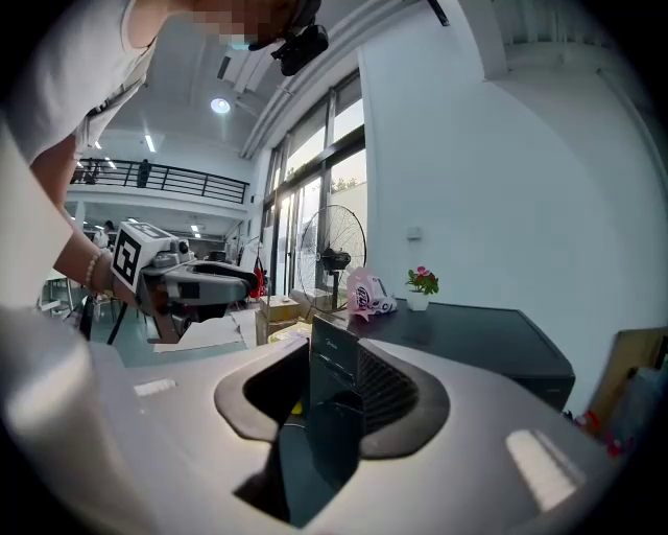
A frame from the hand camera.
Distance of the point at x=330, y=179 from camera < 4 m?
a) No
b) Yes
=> b
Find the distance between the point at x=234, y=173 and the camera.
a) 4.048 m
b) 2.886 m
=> a
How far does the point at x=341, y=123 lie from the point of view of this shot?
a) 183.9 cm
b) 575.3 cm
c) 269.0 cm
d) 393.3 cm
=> a
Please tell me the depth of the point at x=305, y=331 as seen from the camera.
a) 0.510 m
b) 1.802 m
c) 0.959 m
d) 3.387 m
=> c
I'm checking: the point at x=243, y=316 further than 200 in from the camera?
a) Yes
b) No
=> b
